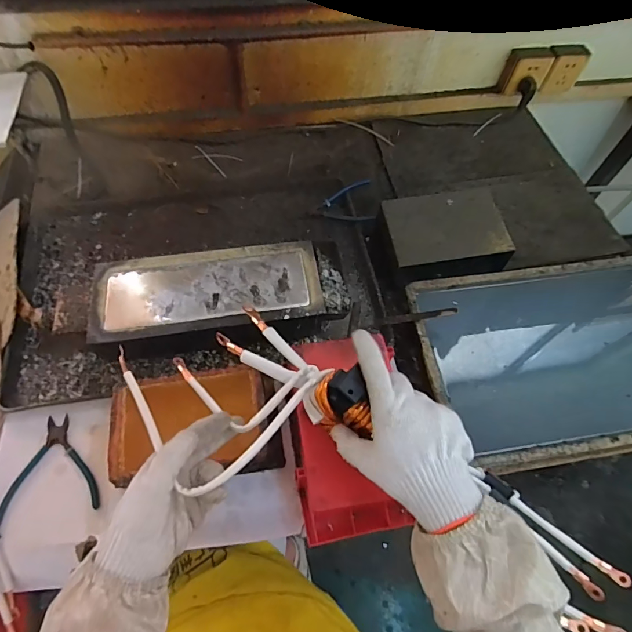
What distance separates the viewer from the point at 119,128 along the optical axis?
89.2 centimetres

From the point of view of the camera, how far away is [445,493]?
0.328 m

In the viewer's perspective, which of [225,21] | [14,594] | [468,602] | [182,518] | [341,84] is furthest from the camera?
[341,84]

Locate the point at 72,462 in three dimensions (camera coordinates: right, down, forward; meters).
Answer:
(-0.339, 0.204, 0.572)

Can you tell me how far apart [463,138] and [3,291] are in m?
0.985

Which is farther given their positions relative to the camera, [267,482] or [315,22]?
[315,22]

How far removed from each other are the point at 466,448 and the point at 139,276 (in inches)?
20.35

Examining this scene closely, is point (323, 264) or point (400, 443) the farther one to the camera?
point (323, 264)

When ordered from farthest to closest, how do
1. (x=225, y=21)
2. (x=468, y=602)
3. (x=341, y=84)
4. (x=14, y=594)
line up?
(x=341, y=84) > (x=225, y=21) > (x=14, y=594) > (x=468, y=602)

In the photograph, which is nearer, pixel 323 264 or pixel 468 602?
pixel 468 602

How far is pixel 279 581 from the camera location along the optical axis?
1.791ft

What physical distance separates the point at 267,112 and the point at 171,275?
50.4 centimetres

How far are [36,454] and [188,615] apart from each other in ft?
0.984

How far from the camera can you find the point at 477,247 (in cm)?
70.1

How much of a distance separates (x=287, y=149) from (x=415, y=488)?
0.757m

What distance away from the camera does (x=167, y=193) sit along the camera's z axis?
2.713ft

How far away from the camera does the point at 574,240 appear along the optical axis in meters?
0.826

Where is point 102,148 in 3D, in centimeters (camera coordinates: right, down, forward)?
(-45.2, -35.6, 86.9)

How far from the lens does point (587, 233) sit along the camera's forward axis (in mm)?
828

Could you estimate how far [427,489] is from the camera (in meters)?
0.331

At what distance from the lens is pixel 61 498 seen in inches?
22.20

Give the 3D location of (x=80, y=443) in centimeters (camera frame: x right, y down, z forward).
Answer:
(-33.8, 18.3, 59.0)

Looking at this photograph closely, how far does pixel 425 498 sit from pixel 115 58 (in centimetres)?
94.1
